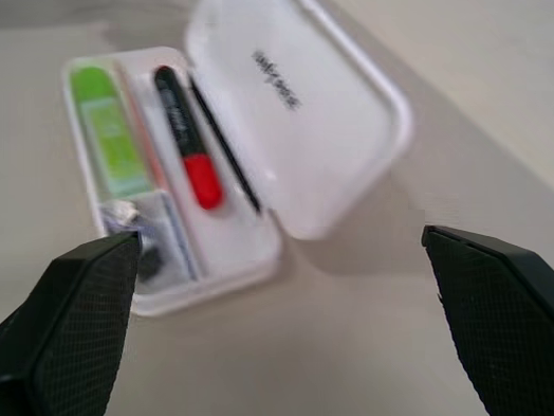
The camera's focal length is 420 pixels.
quick q: pixel x=207, y=134 under 460 mm from the cam? (Y/N)
=> Y
quick q: pixel x=102, y=71 under 400 mm from the cam? (Y/N)
=> Y
quick q: pixel x=180, y=184 under 100 mm from the cam? (Y/N)
=> N
quick q: pixel x=88, y=66 under 200 mm from the cam? (Y/N)
=> N
quick q: pixel x=481, y=318 under 200 mm from the cam? (Y/N)
=> Y
quick q: pixel x=292, y=90 under 89 mm from the cam? (Y/N)
=> N
If you measured straight from pixel x=180, y=184 to pixel x=481, y=318 with a ruler, what would you get? Report lengths in millimeters. A rough figure will do. Digits only.
=> 213
Give me the depth of pixel x=516, y=402. Report lengths in millimeters. A rough figure will do. Digits only.
=> 71
